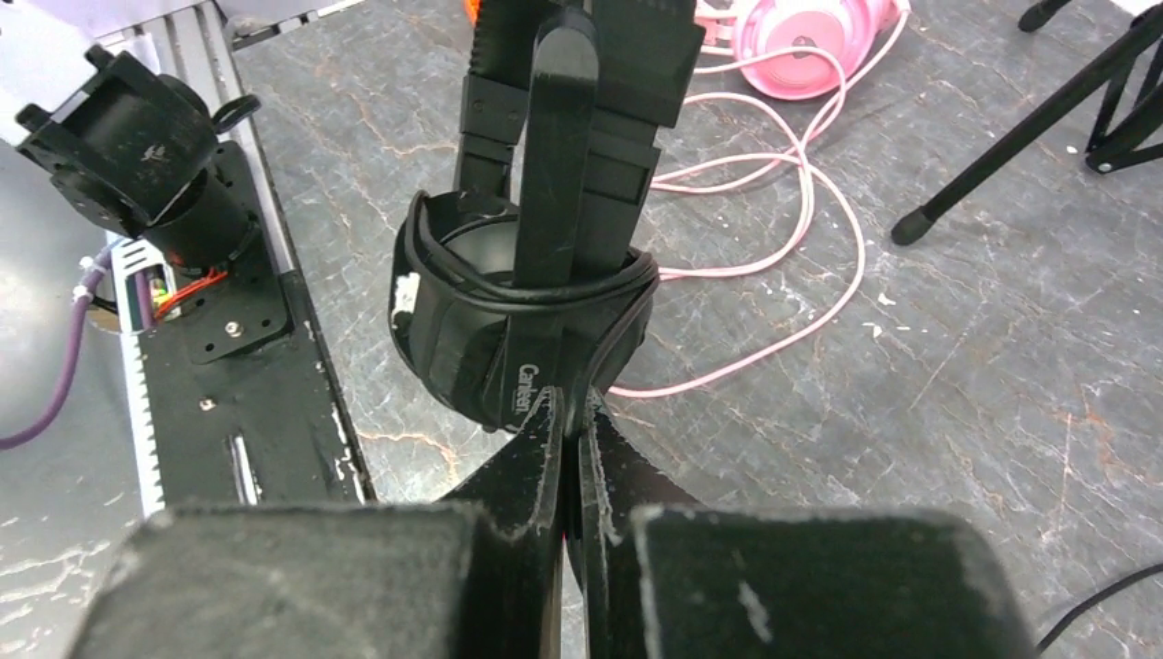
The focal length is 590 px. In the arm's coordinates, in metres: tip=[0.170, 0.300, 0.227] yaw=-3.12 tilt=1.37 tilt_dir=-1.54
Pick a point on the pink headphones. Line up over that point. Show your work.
Pink headphones: pixel (764, 26)
Spot straight below the gripper: (599, 535)
Error right in the picture: about 0.127 m
Error up in the picture: about 0.333 m
Picture right, in the arm's axes = (cos(yaw), sin(yaw)) = (cos(-3.12), sin(-3.12)) = (-1.000, -0.022)
Picture up, in the arm's axes = (-sin(yaw), cos(yaw)) = (0.022, -1.000)
Move = error right * picture right + error up * picture up = 0.127 * (-1.000, -0.022) + 0.333 * (0.022, -1.000) = (-0.120, -0.336) m
Goal = tip + move = (0.170, 0.300) + (-0.120, -0.336) = (0.050, -0.036) m
Length of the move = sqrt((-0.120)^2 + (-0.336)^2) = 0.357 m
Lined up already (within 0.02 m)? 0.357 >= 0.02, so no
